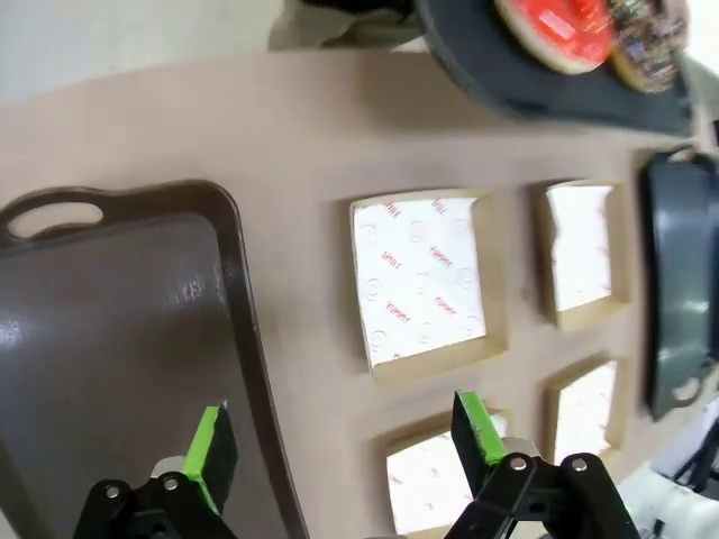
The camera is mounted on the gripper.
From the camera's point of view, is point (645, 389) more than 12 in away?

Yes

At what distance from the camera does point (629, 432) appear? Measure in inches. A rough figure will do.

19 in

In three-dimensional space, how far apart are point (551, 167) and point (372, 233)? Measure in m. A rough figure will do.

0.22 m

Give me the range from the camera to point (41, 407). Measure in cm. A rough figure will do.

25 cm

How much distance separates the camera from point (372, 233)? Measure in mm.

326 mm

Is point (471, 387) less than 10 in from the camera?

No

